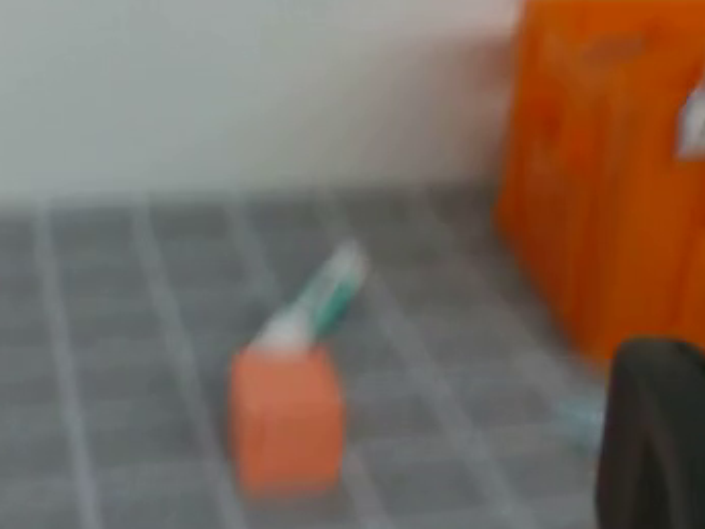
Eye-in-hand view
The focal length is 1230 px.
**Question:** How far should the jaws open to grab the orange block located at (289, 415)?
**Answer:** roughly 4.1 centimeters

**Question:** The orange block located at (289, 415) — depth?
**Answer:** That's 44.6 centimeters.

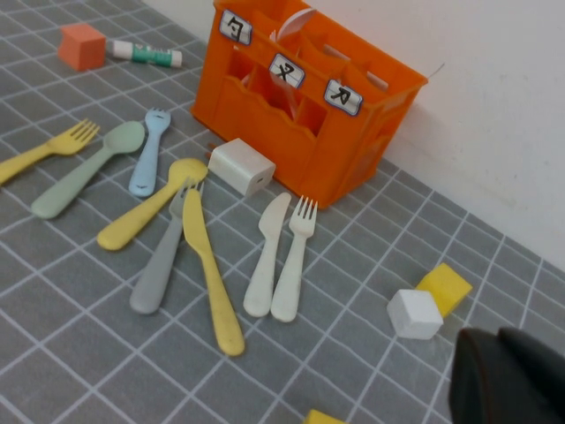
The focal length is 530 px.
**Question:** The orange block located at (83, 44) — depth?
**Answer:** That's 56.6 centimeters.

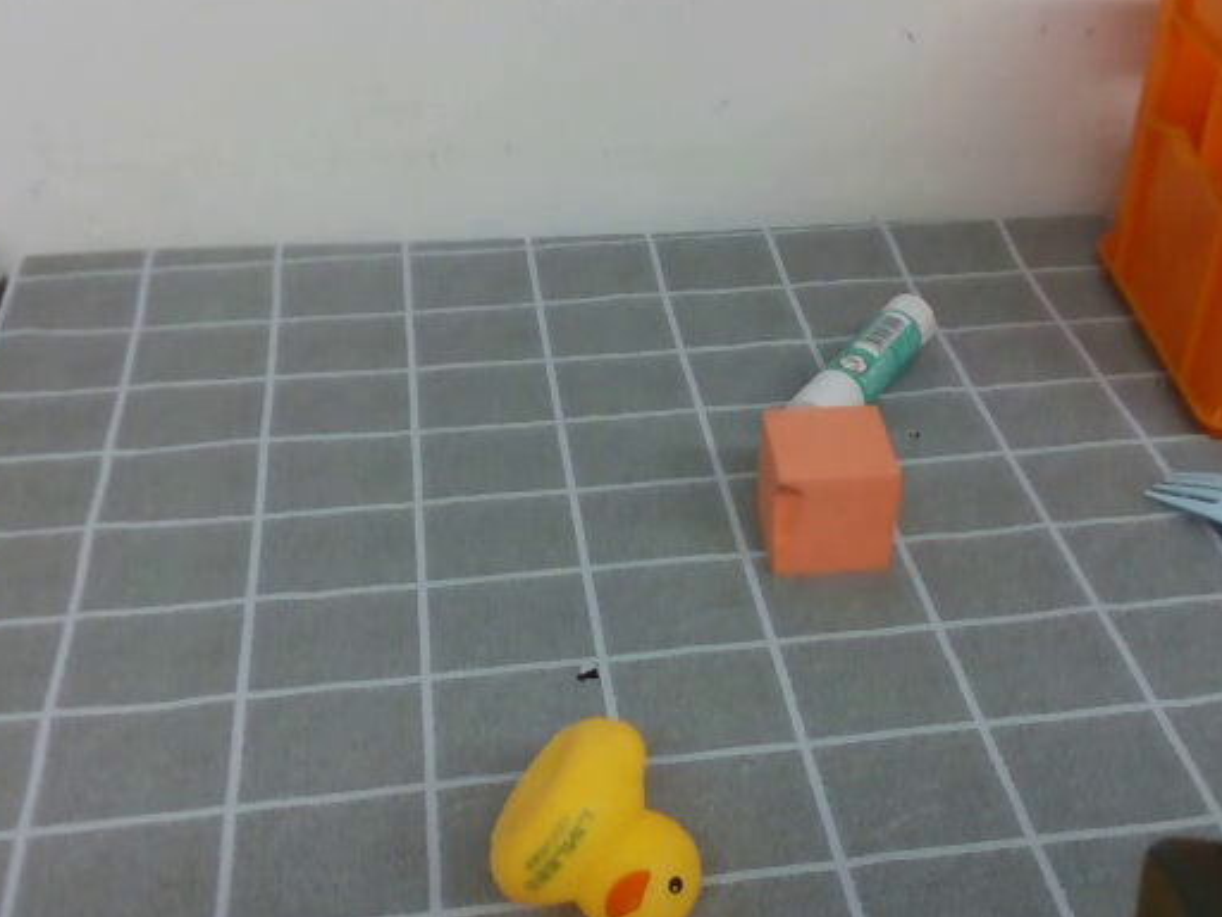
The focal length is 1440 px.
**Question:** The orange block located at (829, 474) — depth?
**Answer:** That's 42.6 centimeters.

